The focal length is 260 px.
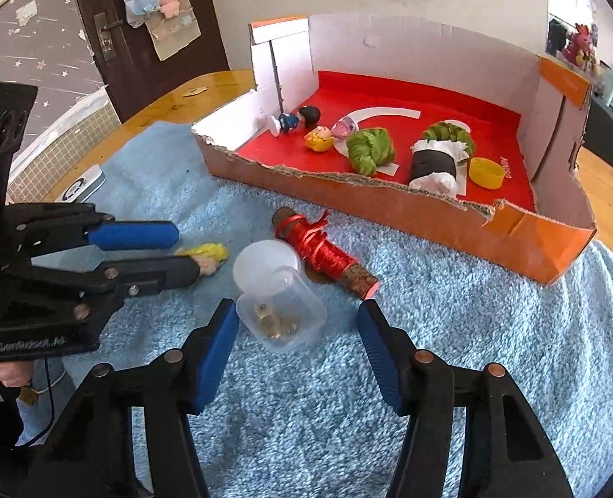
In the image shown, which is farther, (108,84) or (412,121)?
(108,84)

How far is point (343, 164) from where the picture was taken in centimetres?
19.0

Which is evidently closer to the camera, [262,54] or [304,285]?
[304,285]

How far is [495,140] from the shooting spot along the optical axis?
202mm

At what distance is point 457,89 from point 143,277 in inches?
12.96

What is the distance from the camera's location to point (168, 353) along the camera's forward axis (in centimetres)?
7.3

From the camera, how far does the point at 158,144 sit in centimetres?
27.5

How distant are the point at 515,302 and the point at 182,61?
160.1 cm

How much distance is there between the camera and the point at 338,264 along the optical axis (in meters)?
0.131

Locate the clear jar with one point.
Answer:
[280, 307]

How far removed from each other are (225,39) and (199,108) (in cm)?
139.9

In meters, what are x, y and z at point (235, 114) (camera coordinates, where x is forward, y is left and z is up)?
(0.205, 0.063, 0.119)

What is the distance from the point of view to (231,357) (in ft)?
0.392

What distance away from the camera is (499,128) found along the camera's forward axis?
212 mm

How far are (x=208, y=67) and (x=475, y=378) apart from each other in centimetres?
173.2

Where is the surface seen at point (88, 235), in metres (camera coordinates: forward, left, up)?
(0.115, 0.129, 0.007)

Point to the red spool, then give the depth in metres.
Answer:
(320, 247), 0.136 metres

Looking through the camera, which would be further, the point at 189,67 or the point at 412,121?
the point at 189,67

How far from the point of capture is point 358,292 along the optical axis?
0.124 meters
